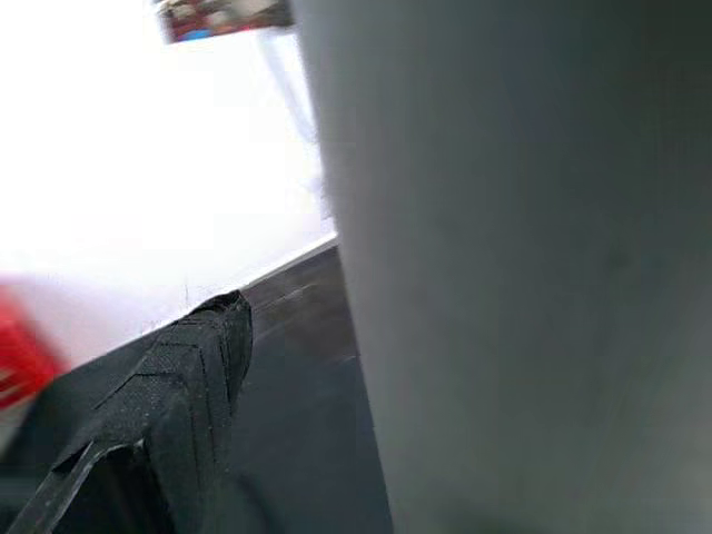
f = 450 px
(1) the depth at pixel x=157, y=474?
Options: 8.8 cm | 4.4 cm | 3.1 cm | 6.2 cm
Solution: 6.2 cm
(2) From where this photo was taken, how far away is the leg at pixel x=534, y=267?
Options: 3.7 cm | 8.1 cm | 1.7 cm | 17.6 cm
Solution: 3.7 cm
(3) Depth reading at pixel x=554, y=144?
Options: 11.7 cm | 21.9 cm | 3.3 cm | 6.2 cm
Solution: 3.3 cm
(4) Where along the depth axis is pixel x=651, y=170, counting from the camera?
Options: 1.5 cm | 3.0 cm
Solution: 3.0 cm
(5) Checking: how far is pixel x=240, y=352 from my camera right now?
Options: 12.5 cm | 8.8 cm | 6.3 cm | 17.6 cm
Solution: 8.8 cm
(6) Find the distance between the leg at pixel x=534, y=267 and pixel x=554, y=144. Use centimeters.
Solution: 1.0 cm
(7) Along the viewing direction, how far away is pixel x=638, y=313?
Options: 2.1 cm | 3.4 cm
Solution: 3.4 cm
